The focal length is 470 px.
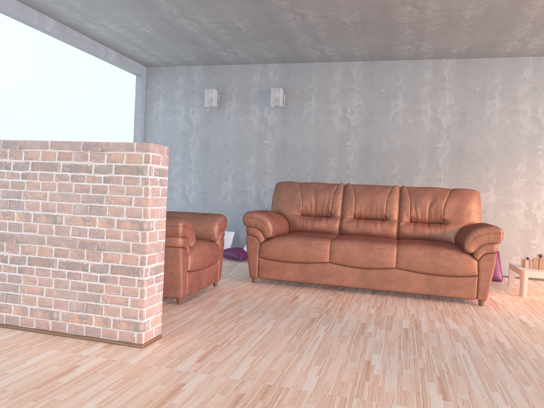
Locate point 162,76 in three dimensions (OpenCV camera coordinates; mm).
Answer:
(-1494, -1733, 6416)

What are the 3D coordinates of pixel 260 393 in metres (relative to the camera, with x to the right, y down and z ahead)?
(-0.05, 0.78, 1.95)

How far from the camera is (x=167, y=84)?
252 inches

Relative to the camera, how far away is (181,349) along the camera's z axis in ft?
8.01

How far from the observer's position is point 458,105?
5.42m

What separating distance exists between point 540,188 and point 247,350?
424 centimetres

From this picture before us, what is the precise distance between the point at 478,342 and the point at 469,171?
305 cm

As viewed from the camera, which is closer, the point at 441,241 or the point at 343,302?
the point at 343,302

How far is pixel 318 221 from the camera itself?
4720 millimetres

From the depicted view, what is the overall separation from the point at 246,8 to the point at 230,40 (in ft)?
3.10

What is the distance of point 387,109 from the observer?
563cm

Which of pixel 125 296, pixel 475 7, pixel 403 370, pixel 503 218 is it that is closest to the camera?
pixel 403 370

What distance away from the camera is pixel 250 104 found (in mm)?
6088

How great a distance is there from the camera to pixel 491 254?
3750mm

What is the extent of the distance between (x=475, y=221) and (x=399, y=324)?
71.5 inches

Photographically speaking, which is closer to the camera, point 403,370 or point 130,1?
point 403,370

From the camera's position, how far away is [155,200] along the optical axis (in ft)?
8.16

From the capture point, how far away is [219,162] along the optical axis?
245 inches

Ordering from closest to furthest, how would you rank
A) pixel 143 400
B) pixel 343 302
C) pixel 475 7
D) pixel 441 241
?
pixel 143 400, pixel 343 302, pixel 475 7, pixel 441 241

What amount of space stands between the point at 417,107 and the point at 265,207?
221cm

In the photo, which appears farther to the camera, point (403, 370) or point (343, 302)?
point (343, 302)

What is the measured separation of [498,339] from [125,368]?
2.19 metres

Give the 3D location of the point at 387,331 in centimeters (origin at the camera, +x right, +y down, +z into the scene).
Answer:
(72, 80, 294)
